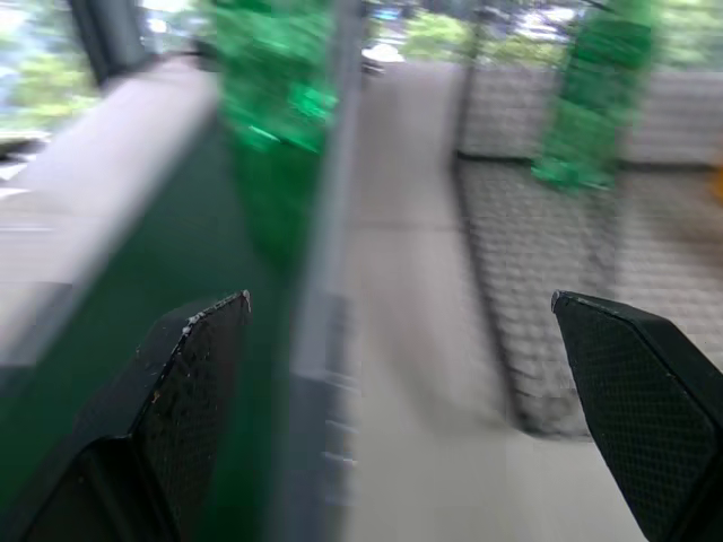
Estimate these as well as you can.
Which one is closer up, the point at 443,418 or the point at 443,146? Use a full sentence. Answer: In the depth comparison of the point at 443,418 and the point at 443,146, the closer one is the point at 443,418.
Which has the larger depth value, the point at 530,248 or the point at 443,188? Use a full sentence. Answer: Of the point at 530,248 and the point at 443,188, the one sitting further away is the point at 443,188.
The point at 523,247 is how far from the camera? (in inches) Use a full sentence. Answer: The distance between the lens and the point at 523,247 is 12.1 inches.
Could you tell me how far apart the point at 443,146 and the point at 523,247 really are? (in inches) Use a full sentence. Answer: The straight-line distance between the point at 443,146 and the point at 523,247 is 5.8 inches.
